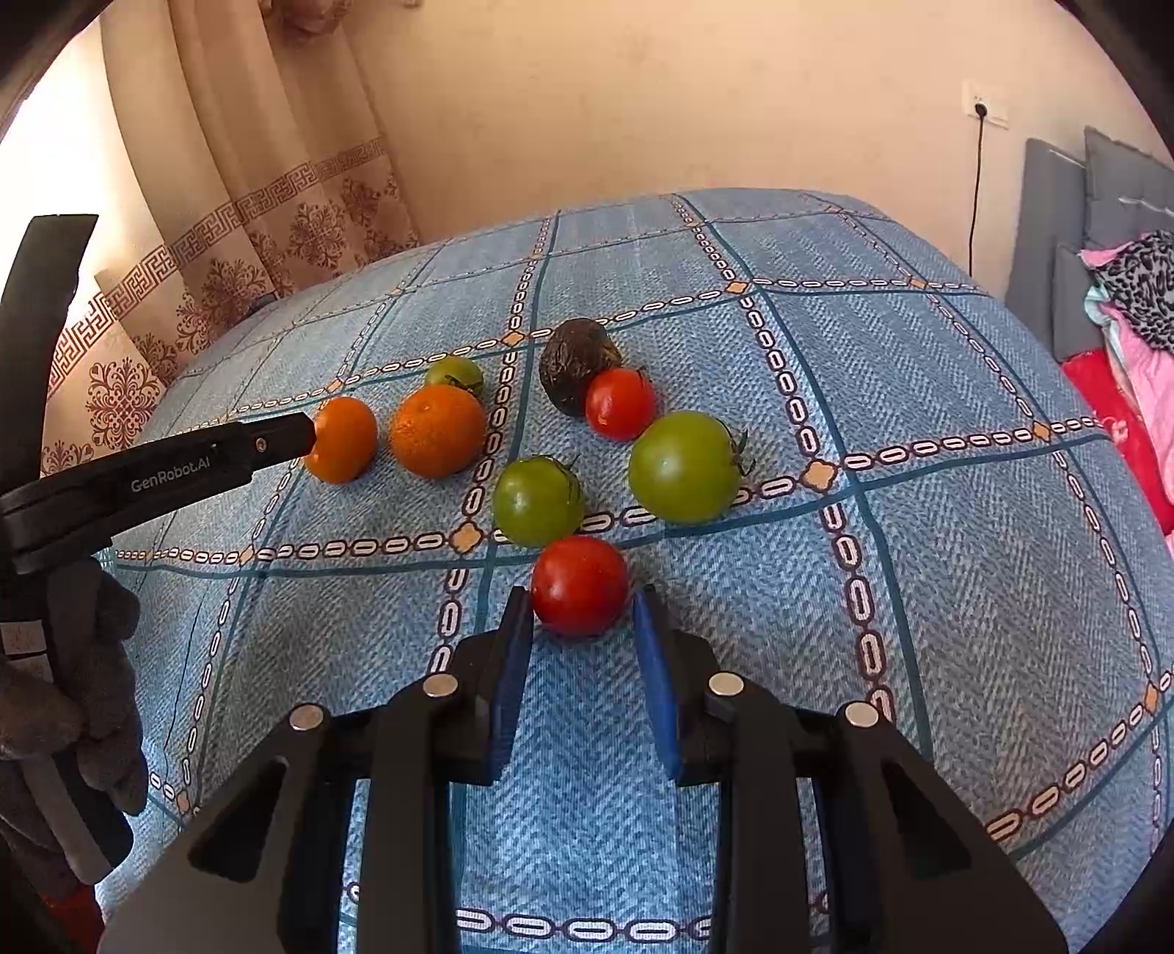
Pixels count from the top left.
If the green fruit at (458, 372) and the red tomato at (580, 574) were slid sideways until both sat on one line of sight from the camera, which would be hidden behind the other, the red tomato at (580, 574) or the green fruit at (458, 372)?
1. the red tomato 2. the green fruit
2
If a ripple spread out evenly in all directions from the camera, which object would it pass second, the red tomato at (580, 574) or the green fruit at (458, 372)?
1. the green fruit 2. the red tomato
1
